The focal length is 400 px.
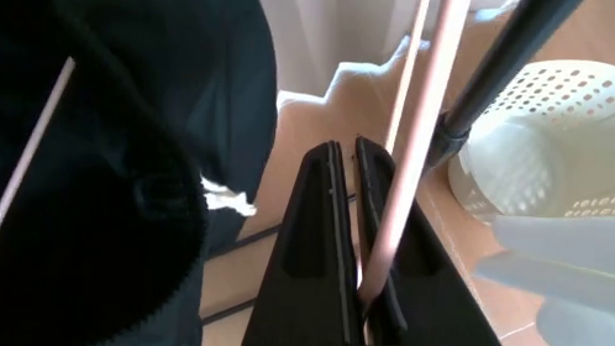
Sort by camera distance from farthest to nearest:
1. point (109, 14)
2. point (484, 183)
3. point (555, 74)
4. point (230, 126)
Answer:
point (484, 183) > point (555, 74) > point (230, 126) > point (109, 14)

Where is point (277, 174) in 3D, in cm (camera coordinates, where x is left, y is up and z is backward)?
(9.0, -0.4, -119.7)

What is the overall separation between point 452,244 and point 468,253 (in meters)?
0.050

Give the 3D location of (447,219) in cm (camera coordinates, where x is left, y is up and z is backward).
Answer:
(-39.0, -12.8, -112.4)

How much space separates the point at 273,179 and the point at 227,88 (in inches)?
34.85

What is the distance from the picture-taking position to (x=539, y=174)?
1.099 meters

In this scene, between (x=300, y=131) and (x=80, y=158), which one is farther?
(x=300, y=131)

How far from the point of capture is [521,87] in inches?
37.86

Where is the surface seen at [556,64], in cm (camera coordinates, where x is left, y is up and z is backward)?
(-54.8, 23.9, -87.8)

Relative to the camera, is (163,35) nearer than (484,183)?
Yes

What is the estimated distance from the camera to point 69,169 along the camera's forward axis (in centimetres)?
21.8

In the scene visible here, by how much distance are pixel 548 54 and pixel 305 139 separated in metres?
0.767

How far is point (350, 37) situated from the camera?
3.455 ft

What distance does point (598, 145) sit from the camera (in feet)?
3.151

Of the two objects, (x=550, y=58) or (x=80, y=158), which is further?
(x=550, y=58)

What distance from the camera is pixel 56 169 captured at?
21.5 centimetres

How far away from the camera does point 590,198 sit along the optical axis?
956 mm

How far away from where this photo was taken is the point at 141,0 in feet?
0.722

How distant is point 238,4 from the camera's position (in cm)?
30.3

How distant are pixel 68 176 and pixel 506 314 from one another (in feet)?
3.671

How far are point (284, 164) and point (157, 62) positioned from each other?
966mm

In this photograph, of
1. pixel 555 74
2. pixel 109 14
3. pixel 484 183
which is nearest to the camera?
pixel 109 14

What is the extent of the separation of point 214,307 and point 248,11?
98.3 cm
